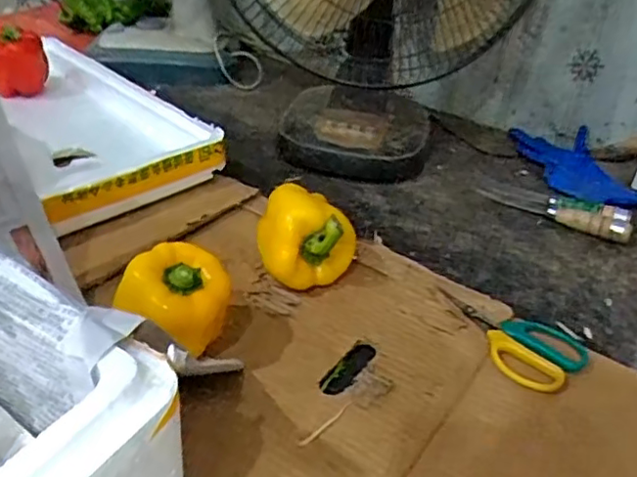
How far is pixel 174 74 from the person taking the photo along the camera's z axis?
0.89 metres

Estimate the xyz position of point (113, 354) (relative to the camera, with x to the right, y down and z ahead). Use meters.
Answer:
(-0.091, 0.052, 0.280)

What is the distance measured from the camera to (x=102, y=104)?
81.9cm

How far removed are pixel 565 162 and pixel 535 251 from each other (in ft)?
0.57

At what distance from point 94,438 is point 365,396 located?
27.2cm

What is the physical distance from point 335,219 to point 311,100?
256 mm

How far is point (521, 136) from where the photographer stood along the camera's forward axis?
0.80m

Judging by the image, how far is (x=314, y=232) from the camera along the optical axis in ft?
1.84

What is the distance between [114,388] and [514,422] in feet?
1.08

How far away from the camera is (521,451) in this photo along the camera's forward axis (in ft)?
1.51

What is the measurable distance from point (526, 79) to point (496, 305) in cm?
32.1

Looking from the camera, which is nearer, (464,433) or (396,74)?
(464,433)

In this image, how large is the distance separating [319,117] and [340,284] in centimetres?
24.6

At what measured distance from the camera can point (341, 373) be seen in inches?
20.17

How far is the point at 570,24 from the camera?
0.66m

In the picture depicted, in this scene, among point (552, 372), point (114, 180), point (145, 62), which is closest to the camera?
point (552, 372)

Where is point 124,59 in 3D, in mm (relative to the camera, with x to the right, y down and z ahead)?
(-280, -260, 907)

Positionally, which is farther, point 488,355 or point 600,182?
point 600,182

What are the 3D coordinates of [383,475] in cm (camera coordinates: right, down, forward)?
(4.6, 16.8, 43.8)

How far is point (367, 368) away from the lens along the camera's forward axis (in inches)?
20.33

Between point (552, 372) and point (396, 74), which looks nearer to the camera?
point (552, 372)

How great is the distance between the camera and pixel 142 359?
0.29 metres

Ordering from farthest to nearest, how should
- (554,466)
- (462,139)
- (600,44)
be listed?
1. (462,139)
2. (600,44)
3. (554,466)
